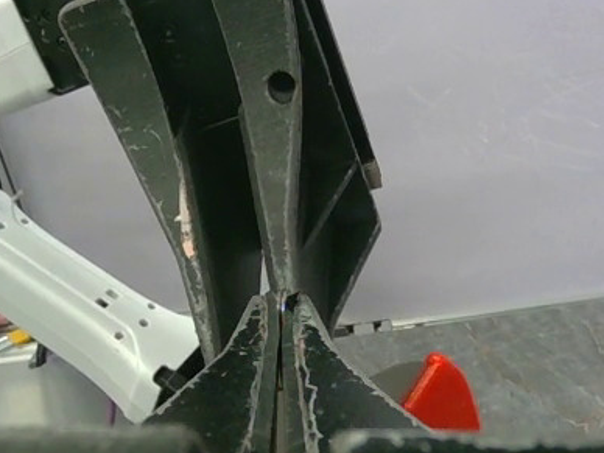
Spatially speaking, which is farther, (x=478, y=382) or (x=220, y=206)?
(x=478, y=382)

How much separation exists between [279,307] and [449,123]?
0.57 m

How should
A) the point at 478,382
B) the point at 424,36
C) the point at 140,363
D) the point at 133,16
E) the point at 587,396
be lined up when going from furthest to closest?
the point at 424,36
the point at 478,382
the point at 587,396
the point at 140,363
the point at 133,16

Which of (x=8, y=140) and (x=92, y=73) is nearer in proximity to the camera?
(x=92, y=73)

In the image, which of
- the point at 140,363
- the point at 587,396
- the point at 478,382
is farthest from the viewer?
the point at 478,382

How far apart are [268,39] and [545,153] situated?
563mm

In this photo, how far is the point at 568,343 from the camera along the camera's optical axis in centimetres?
60.9

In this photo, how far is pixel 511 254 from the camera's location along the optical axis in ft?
2.40

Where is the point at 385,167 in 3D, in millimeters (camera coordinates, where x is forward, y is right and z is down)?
(694, 85, -61)

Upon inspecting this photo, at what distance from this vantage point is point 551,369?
580mm

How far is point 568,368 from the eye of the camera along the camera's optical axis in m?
0.58

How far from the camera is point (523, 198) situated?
0.70 meters

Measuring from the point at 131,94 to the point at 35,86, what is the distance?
0.556 feet

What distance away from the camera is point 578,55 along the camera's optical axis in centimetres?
64.2

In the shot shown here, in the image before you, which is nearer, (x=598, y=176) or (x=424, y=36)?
(x=424, y=36)

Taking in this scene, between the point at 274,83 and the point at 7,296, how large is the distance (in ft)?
1.05

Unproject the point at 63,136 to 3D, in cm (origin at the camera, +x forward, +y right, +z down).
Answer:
(68.8, -24.6, -9.3)

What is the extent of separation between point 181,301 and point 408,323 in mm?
256

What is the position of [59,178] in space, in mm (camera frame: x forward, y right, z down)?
(708, -257, -51)

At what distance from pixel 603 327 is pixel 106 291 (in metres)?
0.45

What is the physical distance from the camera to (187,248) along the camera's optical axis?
0.18 meters

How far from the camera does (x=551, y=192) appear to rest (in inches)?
27.56

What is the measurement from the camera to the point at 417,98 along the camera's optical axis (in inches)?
26.12
